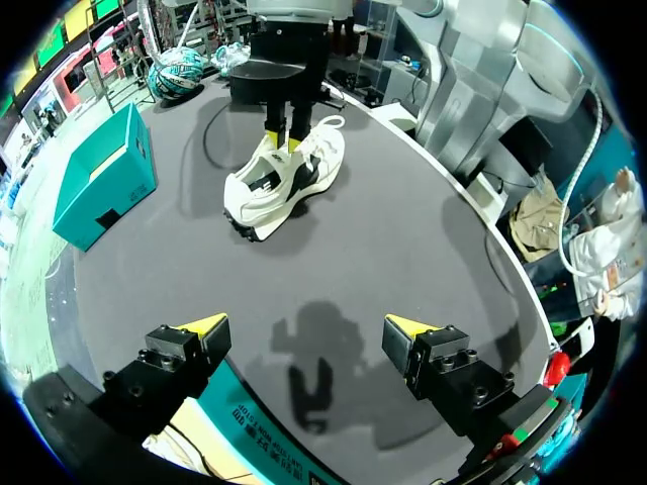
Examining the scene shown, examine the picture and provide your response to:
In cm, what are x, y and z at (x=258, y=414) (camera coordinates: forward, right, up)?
(22.2, -8.4, -24.6)

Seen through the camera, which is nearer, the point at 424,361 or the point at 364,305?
the point at 424,361

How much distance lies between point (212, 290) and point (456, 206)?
1.782 ft

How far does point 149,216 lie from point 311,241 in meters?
0.37

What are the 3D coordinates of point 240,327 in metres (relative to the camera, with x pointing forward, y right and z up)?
(0.300, -0.120, -0.134)

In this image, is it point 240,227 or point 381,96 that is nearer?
point 240,227

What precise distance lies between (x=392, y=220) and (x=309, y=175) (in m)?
0.18

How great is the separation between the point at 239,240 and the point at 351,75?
8.944 ft

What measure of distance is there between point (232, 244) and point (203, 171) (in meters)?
0.21

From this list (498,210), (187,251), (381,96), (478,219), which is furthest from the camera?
(381,96)

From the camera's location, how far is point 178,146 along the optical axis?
0.46 m

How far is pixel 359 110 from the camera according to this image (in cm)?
55.6

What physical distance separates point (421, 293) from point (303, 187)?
27.9cm

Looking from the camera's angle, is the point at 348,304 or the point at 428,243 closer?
the point at 348,304

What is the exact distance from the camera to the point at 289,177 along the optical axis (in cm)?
31.4

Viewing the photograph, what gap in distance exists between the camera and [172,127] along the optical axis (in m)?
0.49

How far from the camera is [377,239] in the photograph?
377mm

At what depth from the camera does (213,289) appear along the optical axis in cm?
32.0

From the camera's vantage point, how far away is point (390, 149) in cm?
48.7

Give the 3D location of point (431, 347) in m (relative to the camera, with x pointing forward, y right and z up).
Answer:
(0.062, 0.041, -0.038)

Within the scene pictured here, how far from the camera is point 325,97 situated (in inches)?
7.98

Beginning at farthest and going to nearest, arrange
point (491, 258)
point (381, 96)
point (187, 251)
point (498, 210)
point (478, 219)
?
point (381, 96) > point (498, 210) > point (478, 219) > point (491, 258) > point (187, 251)

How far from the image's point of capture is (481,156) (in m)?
0.62
